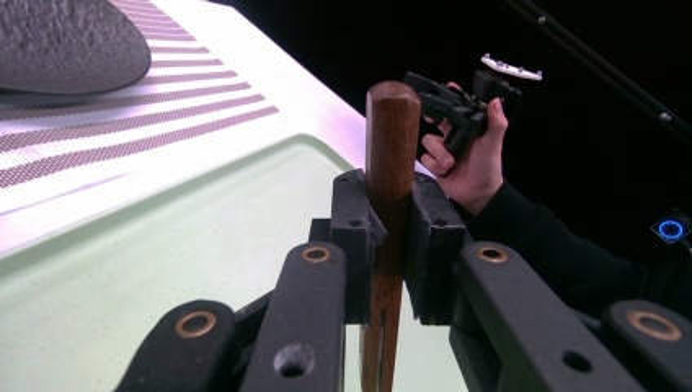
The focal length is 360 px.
Q1. Find the distance between the tray @ (164, 237) and the brown handle @ (390, 147).
(1) 0.12 metres (2) 0.09 metres (3) 0.17 metres
A1. (3)

Q2. closer to camera: the brown handle @ (390, 147) or the spot at (614, 265)?
(1) the brown handle @ (390, 147) (2) the spot at (614, 265)
A2. (1)

Q3. Need depth of the spot at (482, 170) from the camera.
(1) 0.46 metres (2) 0.30 metres
A3. (1)

Q4. Now determine: the tray @ (164, 237) or the spot at (371, 56), which is farther from the camera?
(1) the tray @ (164, 237) (2) the spot at (371, 56)
A4. (2)

Q5. In this image, which is closer: the spot at (185, 69) or the spot at (273, 67)?
(1) the spot at (185, 69) (2) the spot at (273, 67)
A5. (1)

Q6. Any idea how far the spot at (183, 36) is from the spot at (266, 213)?
(1) 0.16 metres (2) 0.28 metres (3) 0.51 metres
A6. (2)

Q7. What depth would a depth sensor at the camera report for the spot at (183, 36)?
(1) 1.07 metres (2) 0.42 metres (3) 0.67 metres
A7. (2)

